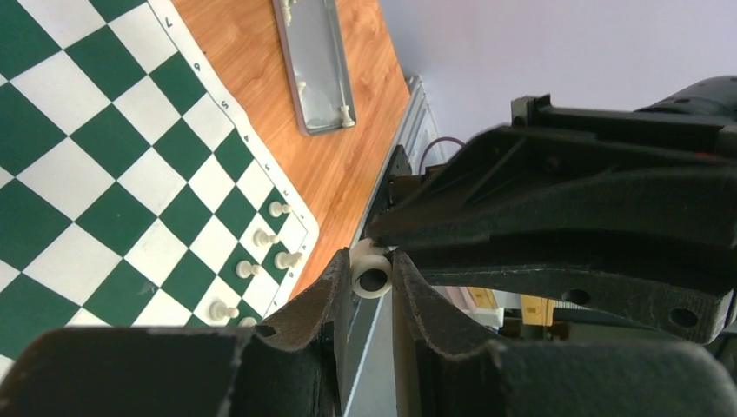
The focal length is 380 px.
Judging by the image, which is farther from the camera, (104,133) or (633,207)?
(104,133)

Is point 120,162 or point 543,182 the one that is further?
point 120,162

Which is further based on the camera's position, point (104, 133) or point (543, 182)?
point (104, 133)

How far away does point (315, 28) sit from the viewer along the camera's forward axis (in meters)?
0.467

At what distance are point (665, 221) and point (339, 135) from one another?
431 millimetres

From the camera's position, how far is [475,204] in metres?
0.152

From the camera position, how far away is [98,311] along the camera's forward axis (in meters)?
0.239

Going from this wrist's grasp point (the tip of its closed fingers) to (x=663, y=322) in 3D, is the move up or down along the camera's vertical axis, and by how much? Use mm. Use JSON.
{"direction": "down", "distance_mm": 22}

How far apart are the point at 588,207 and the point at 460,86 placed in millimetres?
733

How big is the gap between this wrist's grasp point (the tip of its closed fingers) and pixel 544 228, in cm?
6.5

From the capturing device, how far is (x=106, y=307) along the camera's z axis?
0.243 meters

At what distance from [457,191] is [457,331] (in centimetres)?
10.1

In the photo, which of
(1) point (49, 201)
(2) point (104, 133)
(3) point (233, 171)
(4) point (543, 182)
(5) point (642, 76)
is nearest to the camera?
(4) point (543, 182)

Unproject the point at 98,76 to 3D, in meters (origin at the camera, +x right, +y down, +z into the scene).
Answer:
(-0.181, -0.089, 0.243)

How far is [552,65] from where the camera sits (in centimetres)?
71.1

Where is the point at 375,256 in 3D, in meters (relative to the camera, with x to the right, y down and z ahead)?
(0.000, 0.017, 0.142)

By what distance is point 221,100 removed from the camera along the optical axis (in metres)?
0.331

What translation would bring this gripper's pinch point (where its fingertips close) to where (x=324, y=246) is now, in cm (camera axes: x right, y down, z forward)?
(-6.2, 2.5, 32.2)

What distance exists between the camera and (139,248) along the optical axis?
264 mm

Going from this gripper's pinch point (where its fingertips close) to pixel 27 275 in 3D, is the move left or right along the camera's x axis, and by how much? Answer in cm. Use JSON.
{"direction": "left", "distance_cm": 19.3}

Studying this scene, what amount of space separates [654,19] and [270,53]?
0.622m

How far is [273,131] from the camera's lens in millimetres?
394

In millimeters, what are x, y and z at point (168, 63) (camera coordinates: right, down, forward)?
(-160, -114, 287)

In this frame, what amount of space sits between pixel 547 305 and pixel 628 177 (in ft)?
2.630

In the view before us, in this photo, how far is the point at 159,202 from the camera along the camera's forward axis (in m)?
0.278

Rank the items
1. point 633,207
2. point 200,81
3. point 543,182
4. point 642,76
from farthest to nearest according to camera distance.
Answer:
point 642,76, point 200,81, point 543,182, point 633,207
